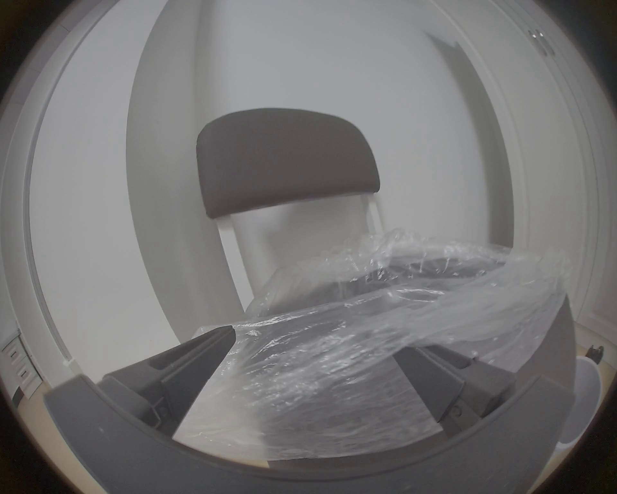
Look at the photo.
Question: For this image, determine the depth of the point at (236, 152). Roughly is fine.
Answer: 24 cm.

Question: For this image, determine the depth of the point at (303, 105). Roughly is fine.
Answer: 40 cm.

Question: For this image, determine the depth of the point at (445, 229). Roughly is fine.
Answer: 56 cm.

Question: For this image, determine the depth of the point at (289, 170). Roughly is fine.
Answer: 28 cm.

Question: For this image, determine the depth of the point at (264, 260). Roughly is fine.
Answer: 46 cm.

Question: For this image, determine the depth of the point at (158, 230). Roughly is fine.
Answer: 19 cm.

